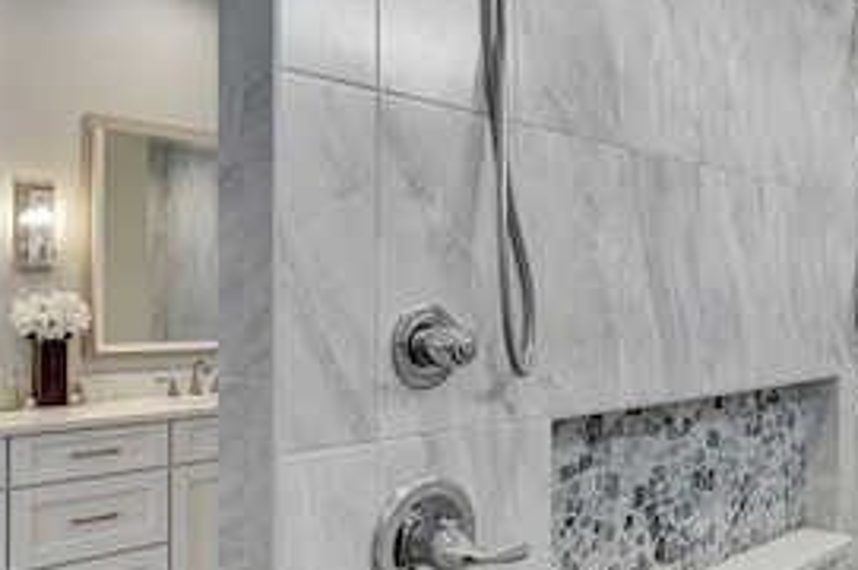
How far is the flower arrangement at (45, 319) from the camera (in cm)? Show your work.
Edge pixels: (9, 314), (91, 317)
Real size ≈ 31.6 cm
Size in pixels = sqrt((91 - 9)^2 + (317 - 314)^2) = 82 px
Focal length ≈ 860 px
Distance = focal length * real size / size in pixels = 860 * 31.6 / 82 = 331.4 cm
